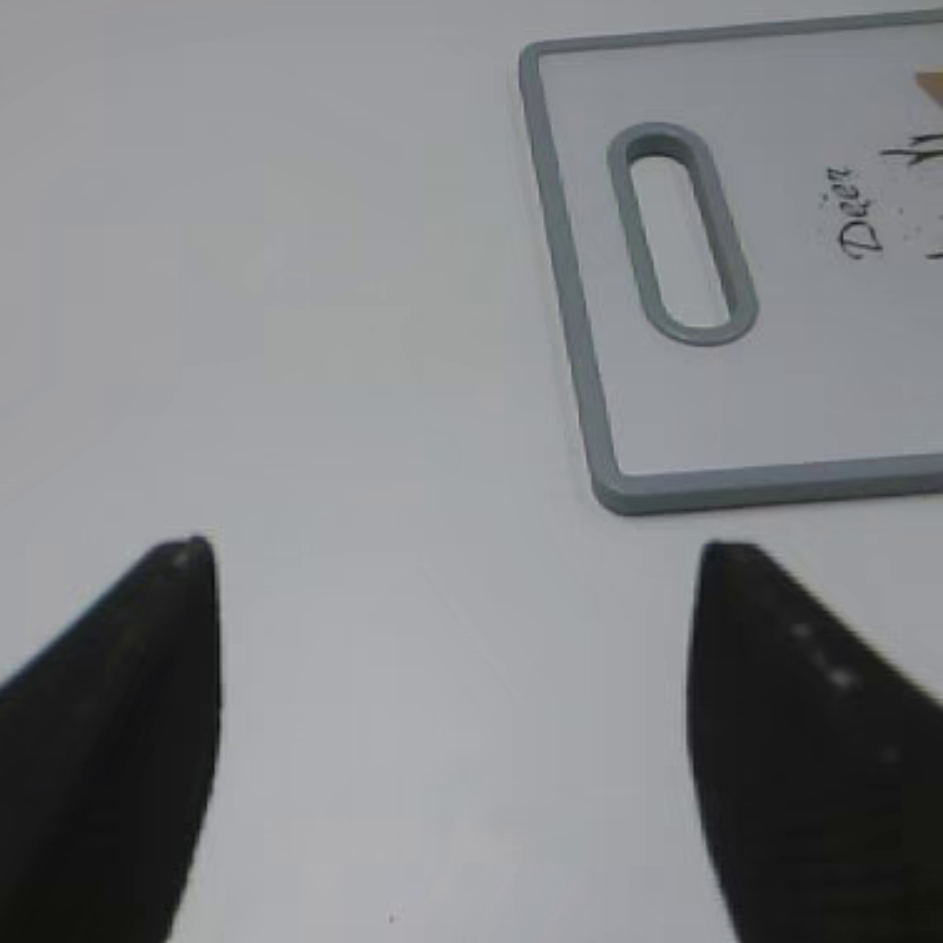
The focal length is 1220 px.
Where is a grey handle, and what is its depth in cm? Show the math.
Position in the image: (669, 143)
Edge pixels: (630, 251), (732, 218)
Size in pixels = √((732 - 630)² + (251 - 218)²) = 107 px
Real size ≈ 4.1 cm
Depth = focal length · real size / size in pixels = 1220 · 4.1 / 107 = 46.7 cm
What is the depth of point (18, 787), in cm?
7.6
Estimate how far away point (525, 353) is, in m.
0.425
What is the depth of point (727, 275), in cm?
43.5
